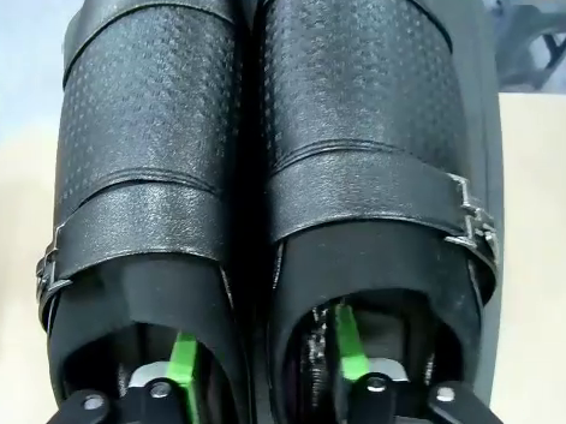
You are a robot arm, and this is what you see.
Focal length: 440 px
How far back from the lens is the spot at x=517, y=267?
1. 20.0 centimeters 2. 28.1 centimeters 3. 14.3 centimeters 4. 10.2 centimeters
2
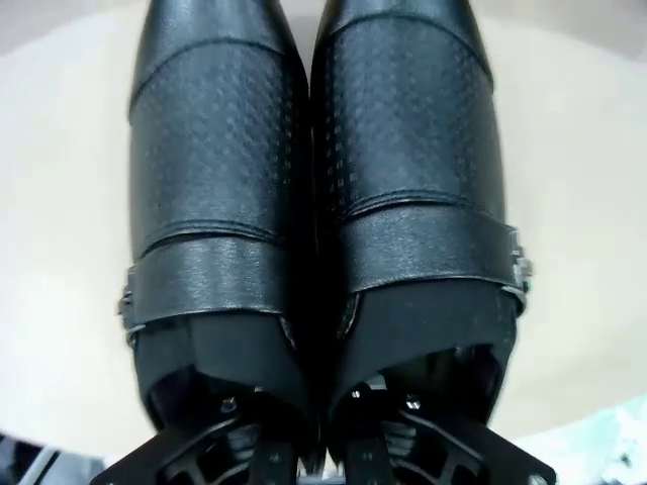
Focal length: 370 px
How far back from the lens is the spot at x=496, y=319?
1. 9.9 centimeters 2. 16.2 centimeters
1
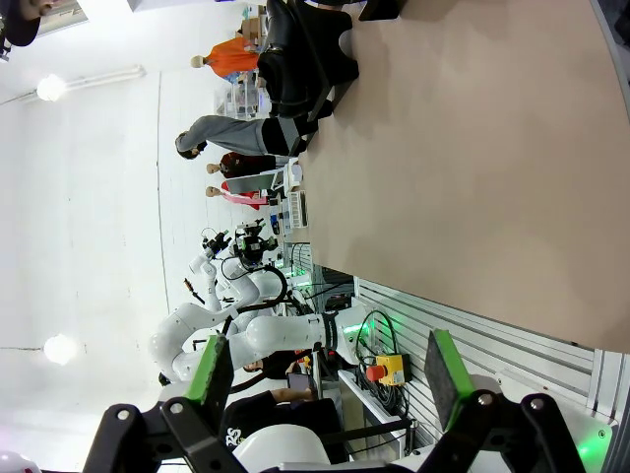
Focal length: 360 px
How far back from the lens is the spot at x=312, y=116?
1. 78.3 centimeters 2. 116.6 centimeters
1
